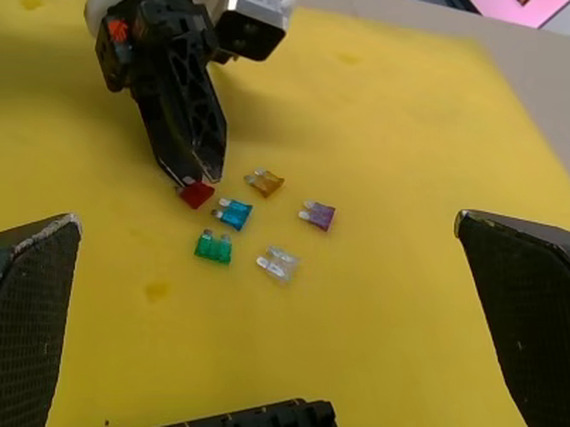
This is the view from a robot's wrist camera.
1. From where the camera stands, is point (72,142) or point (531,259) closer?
point (531,259)
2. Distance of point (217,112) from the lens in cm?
approx. 27.2 centimeters
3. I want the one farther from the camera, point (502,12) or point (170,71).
point (502,12)
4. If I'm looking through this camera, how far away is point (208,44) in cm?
approx. 27.9 centimeters
